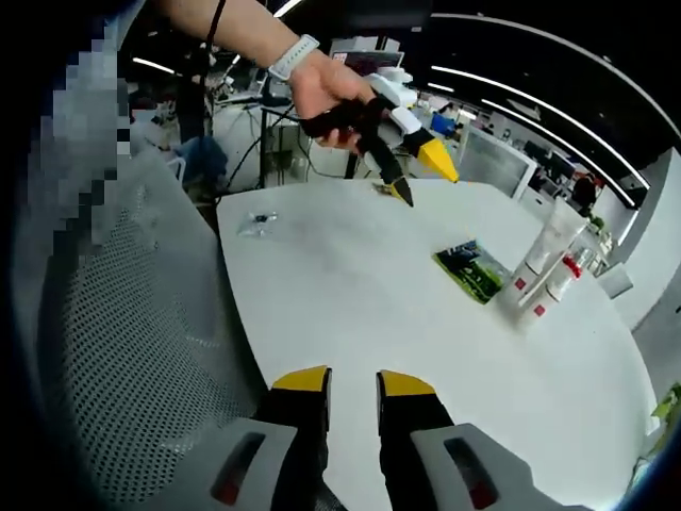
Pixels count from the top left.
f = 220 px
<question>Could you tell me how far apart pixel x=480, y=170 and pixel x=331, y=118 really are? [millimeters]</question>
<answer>Roughly 1113 millimeters</answer>
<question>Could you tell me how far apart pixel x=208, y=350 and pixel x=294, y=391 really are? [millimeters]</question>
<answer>Roughly 124 millimeters</answer>
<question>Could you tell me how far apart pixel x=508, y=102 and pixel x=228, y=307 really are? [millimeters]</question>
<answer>Roughly 6233 millimeters</answer>
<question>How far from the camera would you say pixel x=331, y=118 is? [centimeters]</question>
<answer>Roughly 23.9 centimeters</answer>
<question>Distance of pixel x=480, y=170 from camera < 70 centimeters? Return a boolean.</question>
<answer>False</answer>
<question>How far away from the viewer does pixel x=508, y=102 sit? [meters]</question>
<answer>Roughly 3.277 meters</answer>
